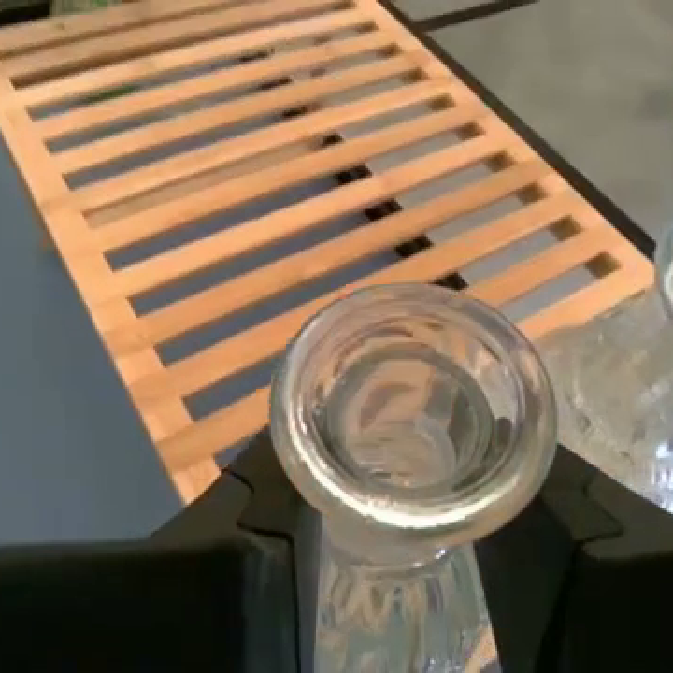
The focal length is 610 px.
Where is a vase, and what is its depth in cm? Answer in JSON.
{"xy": [412, 410], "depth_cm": 9.2}
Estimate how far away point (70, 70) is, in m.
0.338
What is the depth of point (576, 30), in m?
2.207
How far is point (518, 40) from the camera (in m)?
2.135
